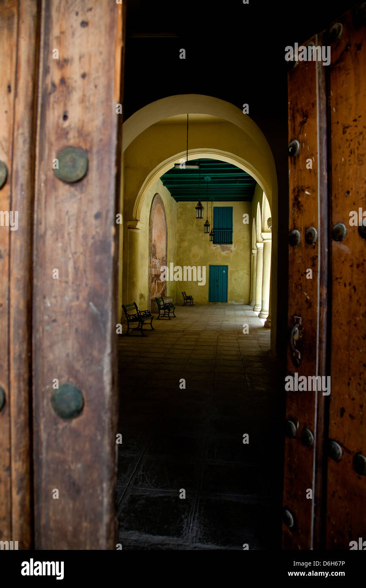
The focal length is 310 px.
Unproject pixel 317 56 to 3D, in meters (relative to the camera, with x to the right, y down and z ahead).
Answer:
(0.48, -0.85, 1.10)

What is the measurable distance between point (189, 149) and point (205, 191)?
7.34 m

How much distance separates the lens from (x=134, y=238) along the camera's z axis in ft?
30.8

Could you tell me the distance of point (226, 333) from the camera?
8273 millimetres

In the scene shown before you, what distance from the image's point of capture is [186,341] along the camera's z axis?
7141 mm

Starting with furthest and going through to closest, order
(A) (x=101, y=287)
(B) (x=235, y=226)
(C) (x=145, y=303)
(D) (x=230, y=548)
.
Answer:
(B) (x=235, y=226), (C) (x=145, y=303), (D) (x=230, y=548), (A) (x=101, y=287)

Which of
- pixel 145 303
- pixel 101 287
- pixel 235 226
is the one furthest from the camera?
pixel 235 226

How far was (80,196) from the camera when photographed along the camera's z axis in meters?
0.76

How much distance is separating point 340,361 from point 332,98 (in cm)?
91

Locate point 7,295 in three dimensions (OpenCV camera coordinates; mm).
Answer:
(-465, 4, 815)

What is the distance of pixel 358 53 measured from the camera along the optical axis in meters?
0.99

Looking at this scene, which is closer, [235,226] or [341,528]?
[341,528]

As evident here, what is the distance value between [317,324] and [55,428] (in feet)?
2.90

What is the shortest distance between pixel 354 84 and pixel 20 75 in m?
1.03

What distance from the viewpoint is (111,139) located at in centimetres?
75

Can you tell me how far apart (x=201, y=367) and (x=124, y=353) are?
1.69m

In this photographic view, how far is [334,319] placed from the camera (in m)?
1.07

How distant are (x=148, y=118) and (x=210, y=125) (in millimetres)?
4486

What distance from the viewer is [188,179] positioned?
1408cm

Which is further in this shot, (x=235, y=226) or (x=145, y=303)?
(x=235, y=226)

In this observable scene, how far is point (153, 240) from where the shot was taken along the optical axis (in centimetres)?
1302

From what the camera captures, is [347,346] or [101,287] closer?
[101,287]

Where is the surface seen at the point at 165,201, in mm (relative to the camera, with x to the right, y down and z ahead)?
(-893, -4614, 15266)
